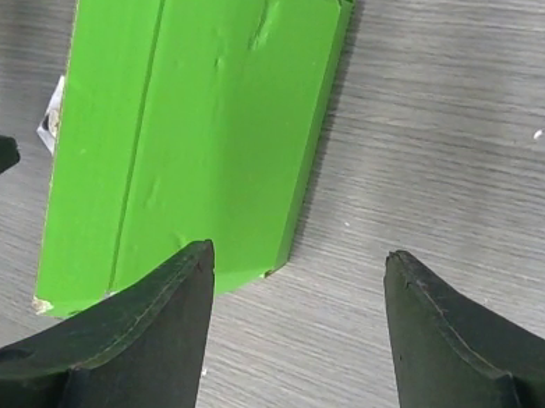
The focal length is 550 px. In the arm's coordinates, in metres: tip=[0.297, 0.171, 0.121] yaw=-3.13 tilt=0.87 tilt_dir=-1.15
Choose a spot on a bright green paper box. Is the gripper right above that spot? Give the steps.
Bright green paper box: at (211, 29)
Spot straight below the gripper: (402, 213)
Gap right in the picture ≈ -0.043 m
Gap up in the picture ≈ 0.069 m
Picture right, in the arm's axes = (cos(yaw), sin(yaw)) = (cos(-3.13), sin(-3.13)) = (-1.000, -0.012)
Picture up, in the arm's axes = (-sin(yaw), cos(yaw)) = (0.012, -1.000)
Move = gap right * picture right + gap up * picture up = -0.043 * (-1.000, -0.012) + 0.069 * (0.012, -1.000) = (0.044, -0.068) m
Target = tip + move = (0.297, 0.171) + (0.044, -0.068) = (0.341, 0.103) m
Distance to move = sqrt(0.044^2 + (-0.068)^2) = 0.081 m
Lined up (within 0.02 m)? 0.081 >= 0.02, so no
